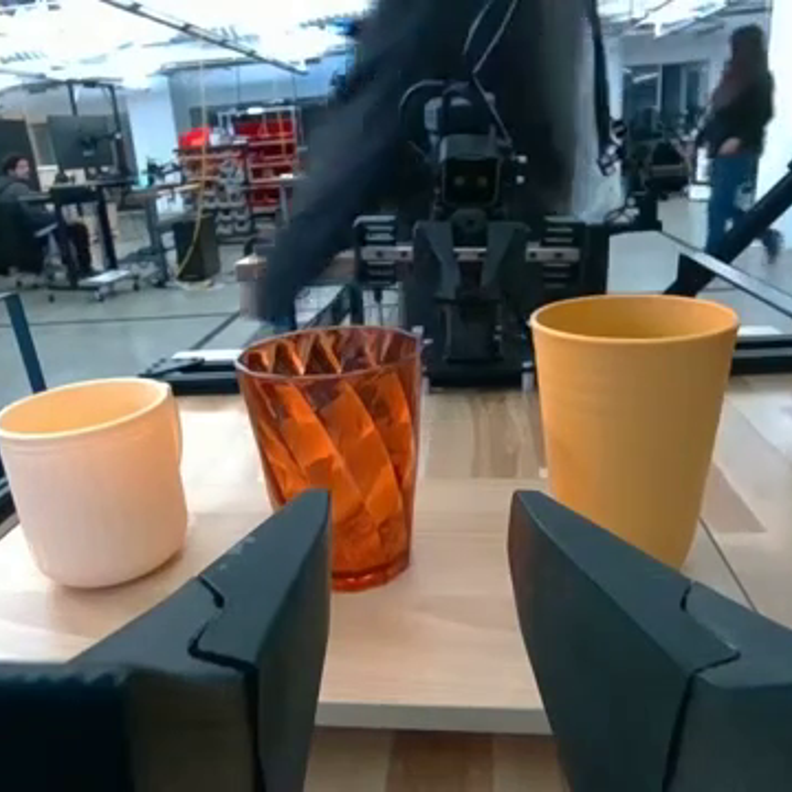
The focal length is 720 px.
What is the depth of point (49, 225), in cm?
453.8
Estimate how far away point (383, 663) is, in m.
0.304
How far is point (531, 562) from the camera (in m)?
0.095
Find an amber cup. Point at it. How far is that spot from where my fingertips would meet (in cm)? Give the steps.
Where the fingertips would meet: at (434, 526), depth ≈ 11.0 cm
Amber cup: at (331, 381), depth ≈ 31.3 cm
Forward = object depth − fingertip depth = 31.3 − 11.0 = 20.3 cm
Right of the fingertips ≈ -2.6 cm
Down from the fingertips ≈ -2.8 cm
Straight-line distance = √(forward² + right² + down²) = √(20.3² + (-2.6)² + (-2.8)²) = 20.7 cm
